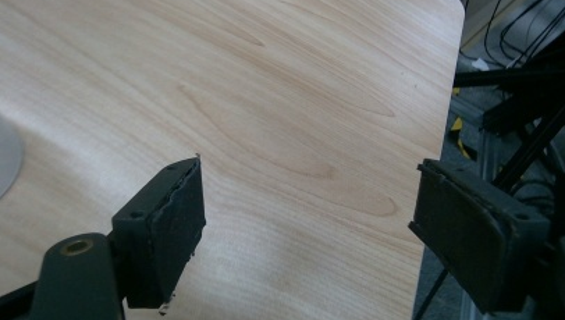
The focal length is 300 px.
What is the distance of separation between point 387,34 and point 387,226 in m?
0.149

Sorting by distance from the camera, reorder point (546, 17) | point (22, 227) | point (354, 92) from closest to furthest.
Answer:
point (22, 227) → point (354, 92) → point (546, 17)

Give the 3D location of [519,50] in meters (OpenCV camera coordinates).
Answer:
(1.045, -0.481, 1.313)

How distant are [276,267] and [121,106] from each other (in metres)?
0.111

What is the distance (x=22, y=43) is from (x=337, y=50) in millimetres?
180

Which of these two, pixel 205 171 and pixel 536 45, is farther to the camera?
pixel 536 45

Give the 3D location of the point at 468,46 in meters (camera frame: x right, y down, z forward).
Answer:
(0.769, -0.469, 1.234)

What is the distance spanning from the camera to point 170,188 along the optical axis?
0.079 meters

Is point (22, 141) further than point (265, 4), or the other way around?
point (265, 4)

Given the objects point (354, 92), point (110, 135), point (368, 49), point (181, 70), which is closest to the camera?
point (110, 135)

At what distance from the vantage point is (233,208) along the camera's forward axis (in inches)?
5.78

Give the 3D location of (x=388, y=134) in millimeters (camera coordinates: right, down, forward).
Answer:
(67, -16, 191)

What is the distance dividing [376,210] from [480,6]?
4.594ft

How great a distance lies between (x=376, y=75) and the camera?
0.209 meters

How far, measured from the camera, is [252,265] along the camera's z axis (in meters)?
0.139

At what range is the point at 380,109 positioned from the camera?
197 mm

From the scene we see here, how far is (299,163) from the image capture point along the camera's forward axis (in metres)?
0.166

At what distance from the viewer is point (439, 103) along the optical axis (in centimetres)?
21.4

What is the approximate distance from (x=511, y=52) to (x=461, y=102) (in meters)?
0.462

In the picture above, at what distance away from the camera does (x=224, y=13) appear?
196 mm

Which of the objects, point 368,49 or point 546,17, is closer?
point 368,49

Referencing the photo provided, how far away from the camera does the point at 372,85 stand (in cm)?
20.4

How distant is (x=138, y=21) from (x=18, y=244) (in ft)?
0.424
